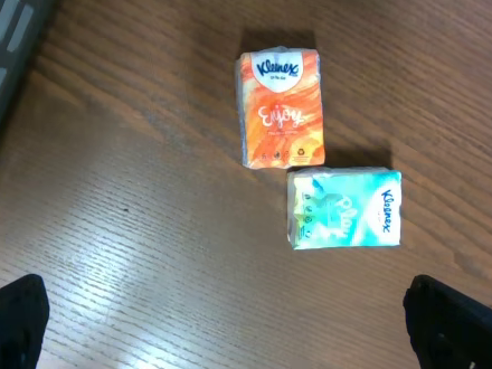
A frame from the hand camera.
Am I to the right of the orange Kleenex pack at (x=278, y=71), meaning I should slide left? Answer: No.
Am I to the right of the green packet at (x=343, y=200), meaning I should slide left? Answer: No.
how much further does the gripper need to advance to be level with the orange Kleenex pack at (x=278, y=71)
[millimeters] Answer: Only counting the approach direction, the orange Kleenex pack at (x=278, y=71) is forward of the fingertip plane by 162 mm.
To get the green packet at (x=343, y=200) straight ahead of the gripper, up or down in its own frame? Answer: For pointing at the green packet at (x=343, y=200), the required vertical shift in the gripper frame is down.
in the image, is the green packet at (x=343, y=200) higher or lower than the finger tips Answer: In the image, the green packet at (x=343, y=200) appears higher than the finger tips.
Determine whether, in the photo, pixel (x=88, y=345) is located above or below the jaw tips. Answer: Pixel (x=88, y=345) appears below the jaw tips in the photo.
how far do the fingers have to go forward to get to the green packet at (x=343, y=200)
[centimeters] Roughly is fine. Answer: The approach-axis offset between the TCP and the green packet at (x=343, y=200) is 13 cm.
